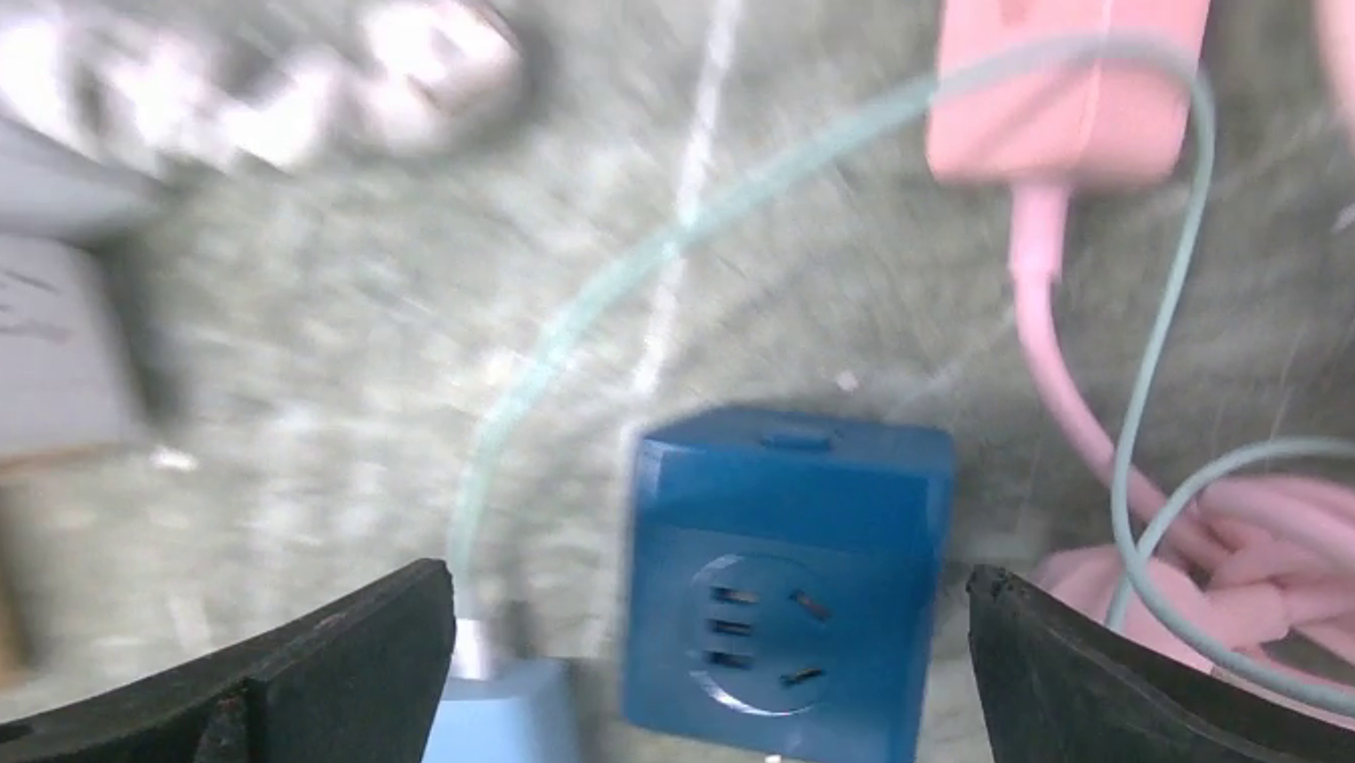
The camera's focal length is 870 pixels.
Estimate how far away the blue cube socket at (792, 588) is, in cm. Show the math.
True span ≈ 5.6 cm
Endpoints: (631, 569), (934, 605)
Apparent span = sqrt((934 - 631)^2 + (605 - 569)^2) = 305 px
Distance from the camera = focal length * true span / apparent span = 870 * 5.6 / 305 = 16.0 cm
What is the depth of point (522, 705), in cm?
21.7
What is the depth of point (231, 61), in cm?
20.2
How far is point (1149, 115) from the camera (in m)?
0.150
